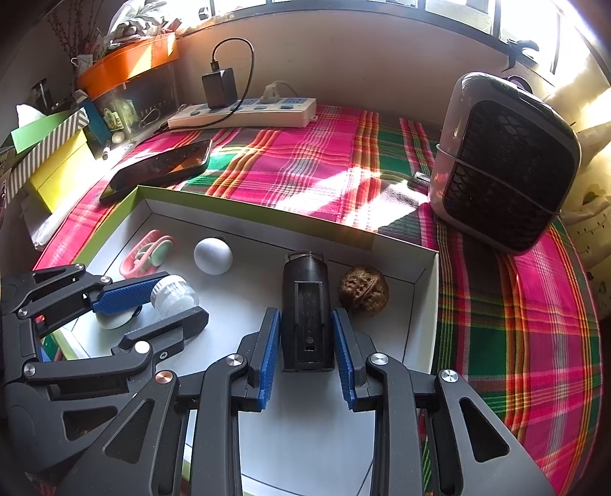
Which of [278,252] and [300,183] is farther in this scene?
[300,183]

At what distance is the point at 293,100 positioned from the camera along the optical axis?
30.4cm

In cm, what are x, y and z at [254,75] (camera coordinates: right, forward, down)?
(-10.0, 37.0, -37.0)

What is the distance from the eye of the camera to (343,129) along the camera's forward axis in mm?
286

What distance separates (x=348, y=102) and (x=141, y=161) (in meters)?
0.36

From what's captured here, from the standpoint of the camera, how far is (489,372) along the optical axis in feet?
0.34

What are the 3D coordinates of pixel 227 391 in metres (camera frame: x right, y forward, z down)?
(-0.024, 0.063, 0.043)

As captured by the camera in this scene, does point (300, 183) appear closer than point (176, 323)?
No

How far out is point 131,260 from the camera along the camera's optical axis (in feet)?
0.47

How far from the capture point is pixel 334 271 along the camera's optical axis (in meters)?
0.15

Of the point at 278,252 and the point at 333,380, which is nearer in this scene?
the point at 333,380

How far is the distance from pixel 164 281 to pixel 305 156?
18.9 cm

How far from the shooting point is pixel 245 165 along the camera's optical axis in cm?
22.9

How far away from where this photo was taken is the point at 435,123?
33.0cm

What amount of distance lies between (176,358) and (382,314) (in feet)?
0.41

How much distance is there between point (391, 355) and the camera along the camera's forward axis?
0.380 ft

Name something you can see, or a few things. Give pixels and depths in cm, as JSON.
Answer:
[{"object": "black block", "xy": [305, 311], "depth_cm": 11.1}]

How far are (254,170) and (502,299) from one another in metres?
0.25
